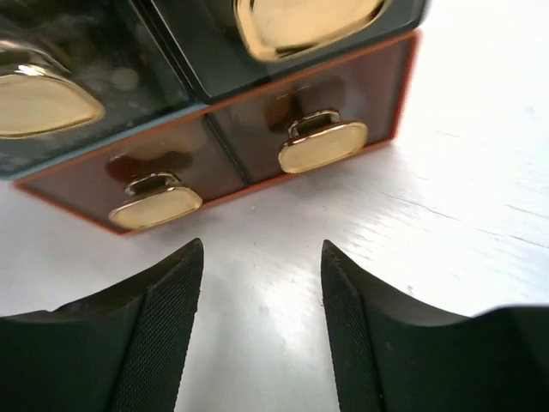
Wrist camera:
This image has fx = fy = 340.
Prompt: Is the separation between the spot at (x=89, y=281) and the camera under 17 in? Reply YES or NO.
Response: YES

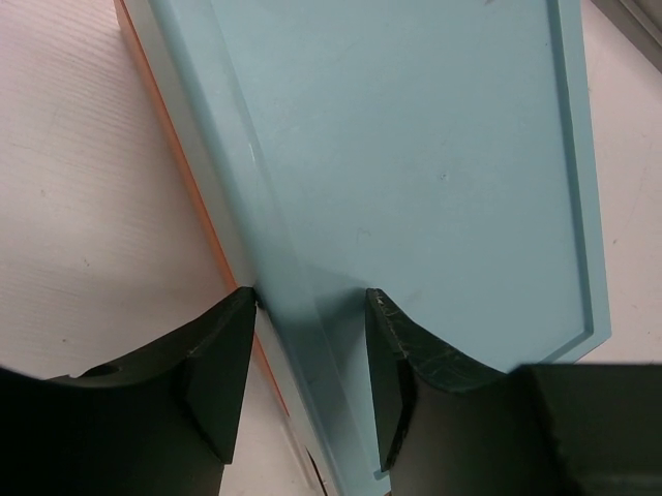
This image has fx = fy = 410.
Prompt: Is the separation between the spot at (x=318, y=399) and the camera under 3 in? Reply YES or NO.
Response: NO

